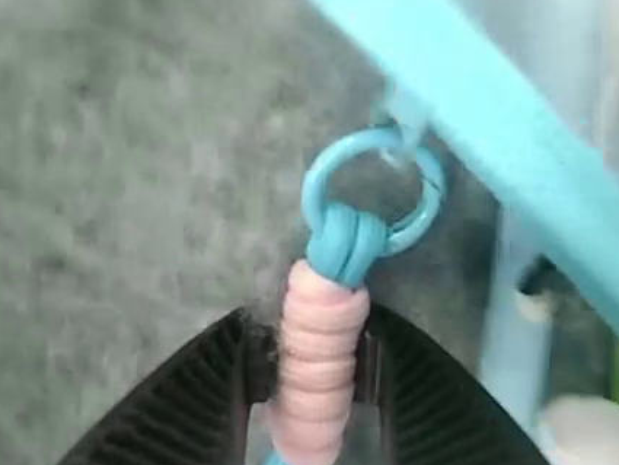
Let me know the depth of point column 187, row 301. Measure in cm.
~12.8 centimetres
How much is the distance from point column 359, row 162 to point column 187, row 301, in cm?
~4.2 centimetres
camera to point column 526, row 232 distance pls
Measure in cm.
~11.9 centimetres
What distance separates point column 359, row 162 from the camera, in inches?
~4.7 inches
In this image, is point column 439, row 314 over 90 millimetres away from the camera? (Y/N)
Y
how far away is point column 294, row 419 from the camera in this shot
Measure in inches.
~4.8 inches
